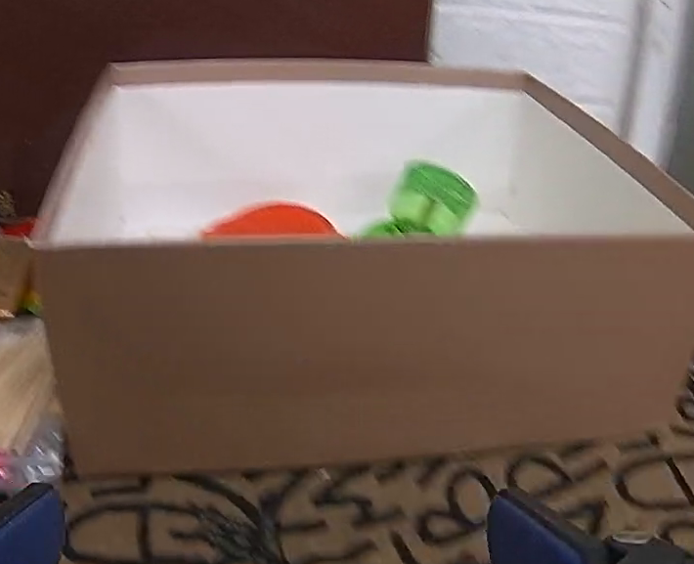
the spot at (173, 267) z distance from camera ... 249 mm
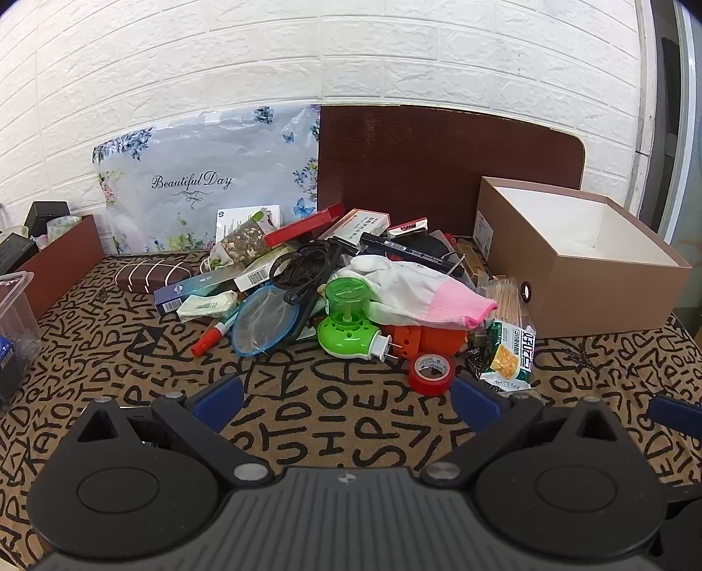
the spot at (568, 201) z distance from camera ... 480 mm
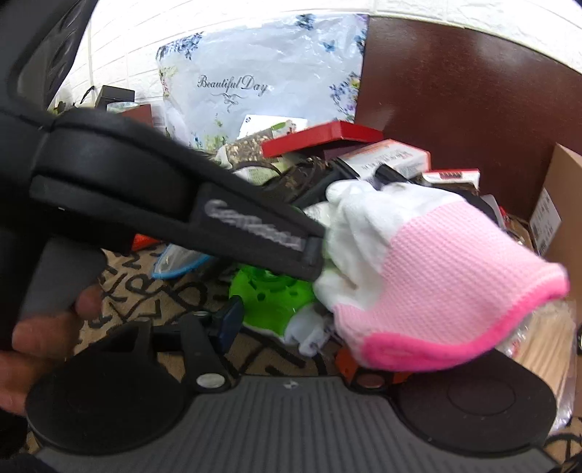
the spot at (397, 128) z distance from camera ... 315 mm
